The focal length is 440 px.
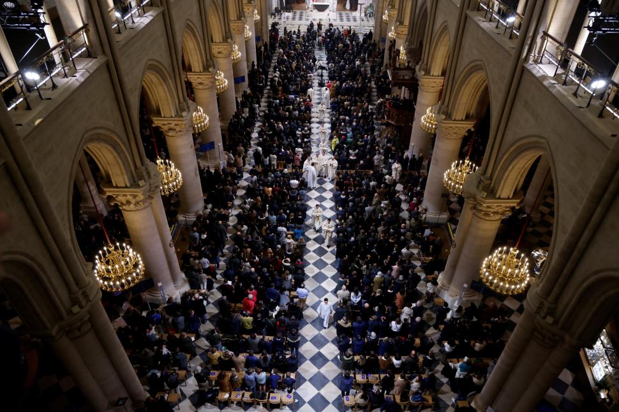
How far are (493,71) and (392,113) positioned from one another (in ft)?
29.8

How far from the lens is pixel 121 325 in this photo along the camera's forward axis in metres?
12.6

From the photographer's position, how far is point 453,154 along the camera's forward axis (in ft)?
49.8

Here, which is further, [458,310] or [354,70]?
[354,70]

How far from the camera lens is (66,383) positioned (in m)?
11.4

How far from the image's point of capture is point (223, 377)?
35.1 ft

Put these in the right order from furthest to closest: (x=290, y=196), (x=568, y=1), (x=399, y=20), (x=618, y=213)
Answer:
(x=399, y=20) → (x=290, y=196) → (x=568, y=1) → (x=618, y=213)

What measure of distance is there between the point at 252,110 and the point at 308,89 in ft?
13.5

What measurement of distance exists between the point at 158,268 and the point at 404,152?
12.1m

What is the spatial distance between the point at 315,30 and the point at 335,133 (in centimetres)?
1885

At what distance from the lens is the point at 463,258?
12727mm

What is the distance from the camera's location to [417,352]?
1156 centimetres

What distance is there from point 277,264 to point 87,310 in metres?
6.34

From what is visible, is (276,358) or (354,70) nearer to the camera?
(276,358)

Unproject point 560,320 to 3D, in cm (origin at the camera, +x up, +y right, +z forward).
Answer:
(-207, 454, 802)

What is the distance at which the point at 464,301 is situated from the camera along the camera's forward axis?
13305 mm

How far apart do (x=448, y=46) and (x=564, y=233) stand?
9.81 m

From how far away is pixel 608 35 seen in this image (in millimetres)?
15664

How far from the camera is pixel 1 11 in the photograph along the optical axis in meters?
9.91

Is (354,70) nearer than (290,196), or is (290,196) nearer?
(290,196)

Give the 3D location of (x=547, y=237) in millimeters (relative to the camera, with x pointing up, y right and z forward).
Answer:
(-1143, 8622, 16062)

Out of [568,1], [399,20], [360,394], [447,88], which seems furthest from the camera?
[399,20]

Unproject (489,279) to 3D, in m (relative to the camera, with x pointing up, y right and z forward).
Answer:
(-1.62, 4.00, 9.85)
